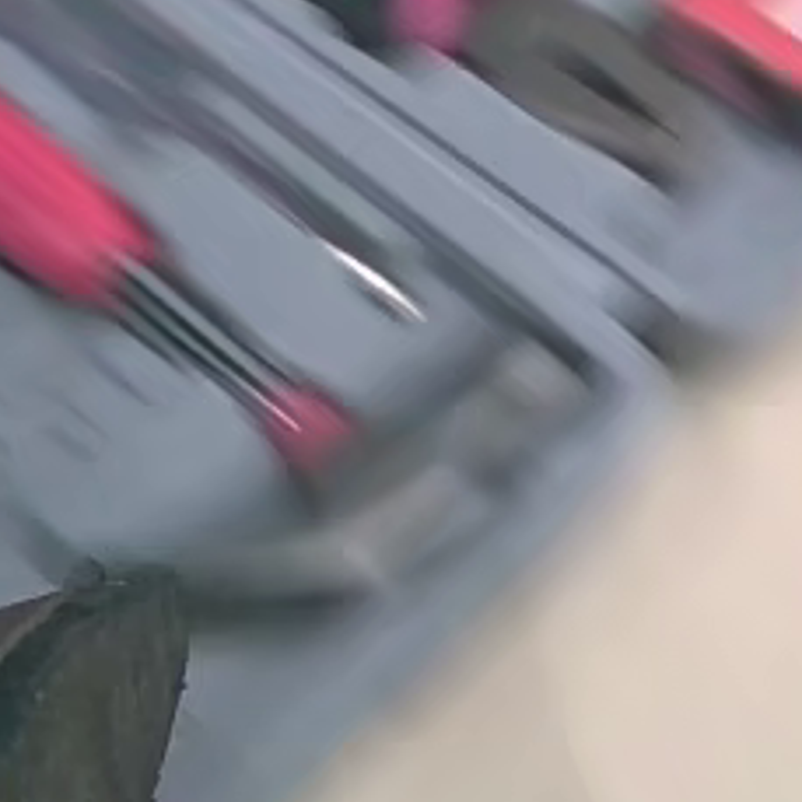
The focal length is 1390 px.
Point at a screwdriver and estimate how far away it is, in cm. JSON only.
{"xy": [26, 197], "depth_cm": 22.2}
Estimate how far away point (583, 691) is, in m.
0.191
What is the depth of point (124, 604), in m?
0.089
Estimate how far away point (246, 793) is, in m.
0.175
